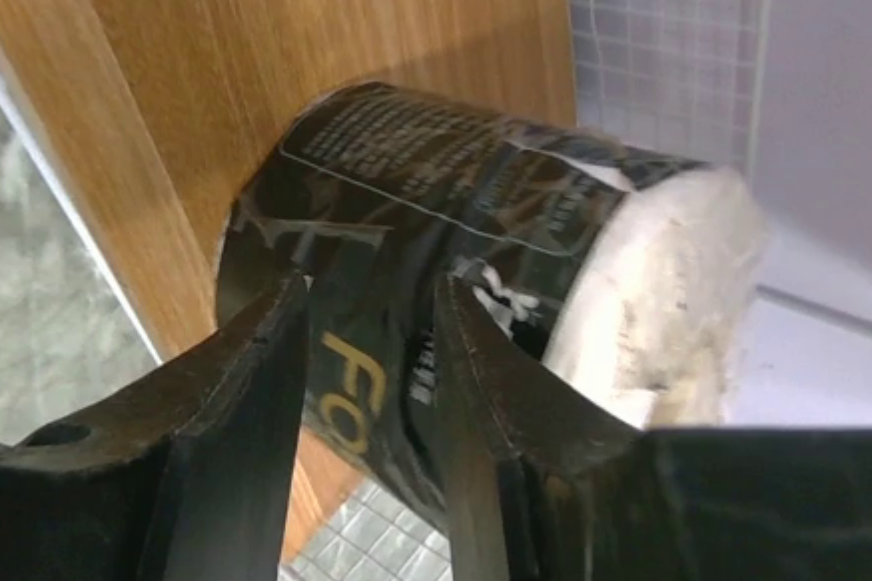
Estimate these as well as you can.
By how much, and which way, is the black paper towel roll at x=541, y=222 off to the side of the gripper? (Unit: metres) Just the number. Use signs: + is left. -0.03
